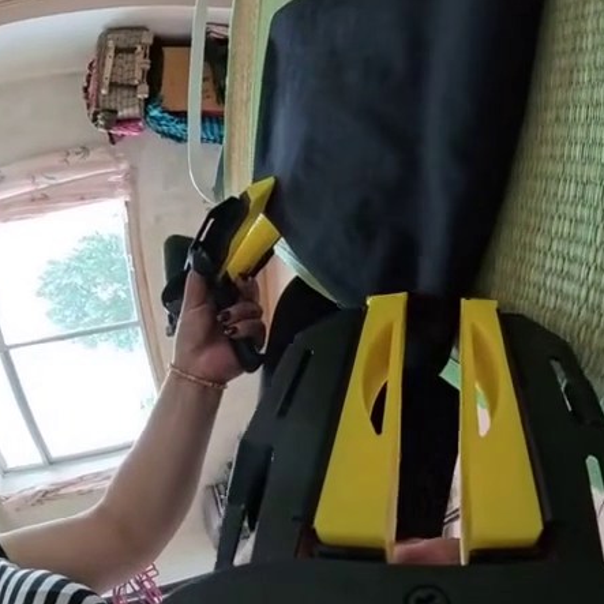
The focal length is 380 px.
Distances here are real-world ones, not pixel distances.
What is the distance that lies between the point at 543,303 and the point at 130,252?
3.230 metres

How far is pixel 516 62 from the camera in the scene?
12.7 cm

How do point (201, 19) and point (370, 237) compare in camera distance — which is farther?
point (201, 19)

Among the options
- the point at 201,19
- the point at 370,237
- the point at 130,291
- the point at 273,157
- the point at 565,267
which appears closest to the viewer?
the point at 565,267

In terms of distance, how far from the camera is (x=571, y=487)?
0.054 meters

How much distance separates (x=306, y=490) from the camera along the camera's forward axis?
6.9cm

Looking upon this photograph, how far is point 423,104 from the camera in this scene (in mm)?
179

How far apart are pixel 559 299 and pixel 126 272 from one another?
340.5cm

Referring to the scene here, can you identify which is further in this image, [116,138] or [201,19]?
[116,138]

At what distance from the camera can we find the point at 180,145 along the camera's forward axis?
279.5 centimetres

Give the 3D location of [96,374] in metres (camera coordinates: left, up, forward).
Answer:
(1.927, -0.621, 3.368)

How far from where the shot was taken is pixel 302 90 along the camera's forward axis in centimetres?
32.4

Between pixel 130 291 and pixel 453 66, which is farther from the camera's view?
pixel 130 291

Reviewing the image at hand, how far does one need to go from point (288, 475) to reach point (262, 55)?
63.8 cm

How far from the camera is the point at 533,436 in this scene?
0.065 metres

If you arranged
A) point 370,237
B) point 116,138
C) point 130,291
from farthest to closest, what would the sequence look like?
point 130,291
point 116,138
point 370,237

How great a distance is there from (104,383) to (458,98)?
153.36 inches

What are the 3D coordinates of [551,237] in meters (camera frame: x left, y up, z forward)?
(-0.099, 0.027, 0.131)

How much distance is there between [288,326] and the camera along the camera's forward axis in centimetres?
41.3

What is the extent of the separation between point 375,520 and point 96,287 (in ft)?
11.566

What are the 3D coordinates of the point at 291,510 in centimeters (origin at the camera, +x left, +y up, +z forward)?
(0.4, -3.8, 6.6)

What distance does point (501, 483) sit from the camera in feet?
0.196

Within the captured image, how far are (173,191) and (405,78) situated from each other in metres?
2.994
